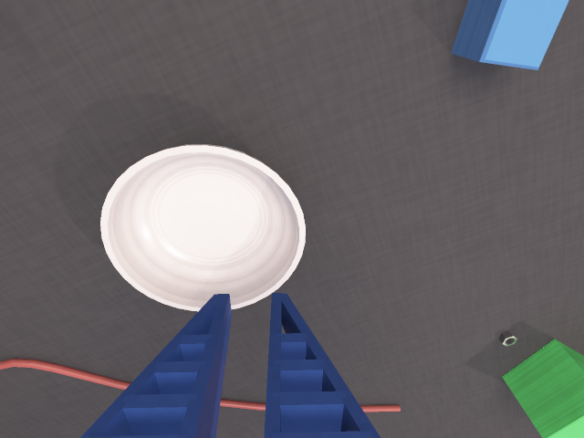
nearest pick (the nut @ 507,338, the point at 161,156) ... the point at 161,156
measured depth of the block @ 508,31 ... 13.4 cm
estimated 3D distance, the point at 431,426 to the point at 580,13 ... 31.7 cm
the bowl @ 203,226 depth from viewpoint ... 18.9 cm
